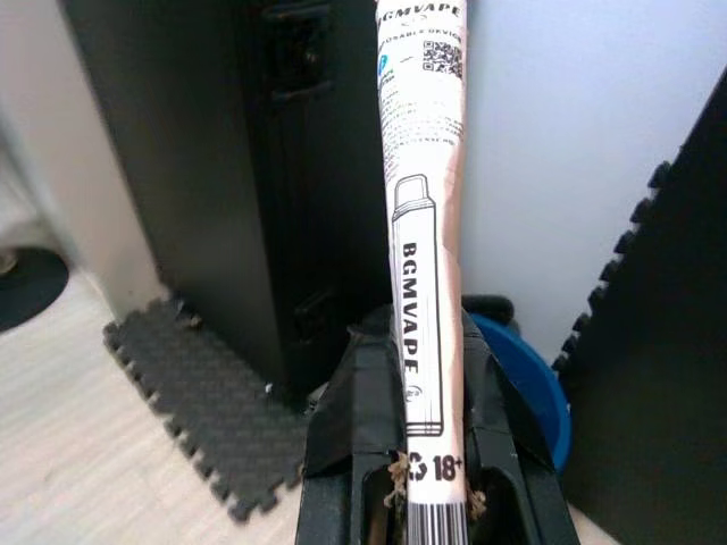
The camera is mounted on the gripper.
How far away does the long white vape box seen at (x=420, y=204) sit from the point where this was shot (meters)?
0.074 meters.
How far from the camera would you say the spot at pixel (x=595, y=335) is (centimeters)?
58.3 centimeters.
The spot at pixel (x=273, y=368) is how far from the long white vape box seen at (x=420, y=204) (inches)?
31.2 inches.
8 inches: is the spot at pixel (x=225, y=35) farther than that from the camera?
Yes.
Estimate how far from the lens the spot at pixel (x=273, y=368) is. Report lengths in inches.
32.4 inches.
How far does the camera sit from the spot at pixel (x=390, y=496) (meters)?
0.061 meters.
